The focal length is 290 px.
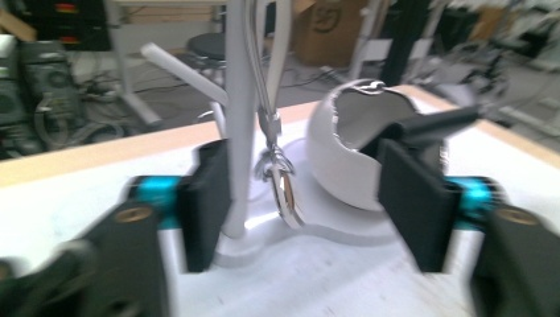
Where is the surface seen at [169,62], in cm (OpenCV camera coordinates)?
(-5.6, -4.9, 14.5)

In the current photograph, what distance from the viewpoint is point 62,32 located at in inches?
81.61

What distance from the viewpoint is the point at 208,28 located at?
1.708 m

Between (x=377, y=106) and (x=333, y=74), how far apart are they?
2290mm

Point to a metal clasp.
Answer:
(280,188)

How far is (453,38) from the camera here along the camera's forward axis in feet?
11.020

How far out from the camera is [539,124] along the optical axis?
2.168 metres

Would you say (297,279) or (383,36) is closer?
(297,279)

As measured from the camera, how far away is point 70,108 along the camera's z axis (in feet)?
4.409

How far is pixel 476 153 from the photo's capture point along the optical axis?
0.433 meters

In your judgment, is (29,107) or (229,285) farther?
(29,107)

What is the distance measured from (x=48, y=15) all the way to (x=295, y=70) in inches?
72.37

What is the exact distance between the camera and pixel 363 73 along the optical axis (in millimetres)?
2598

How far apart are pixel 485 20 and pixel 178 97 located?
366.0 centimetres

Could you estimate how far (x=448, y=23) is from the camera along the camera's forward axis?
10.622 ft

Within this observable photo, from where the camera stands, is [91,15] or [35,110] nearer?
[35,110]

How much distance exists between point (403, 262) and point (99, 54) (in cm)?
257.3

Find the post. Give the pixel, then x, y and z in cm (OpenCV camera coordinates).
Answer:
(239,119), at (-2.5, -2.4, 18.0)

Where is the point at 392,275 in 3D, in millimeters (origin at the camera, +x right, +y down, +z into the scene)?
(97, 100, 245)
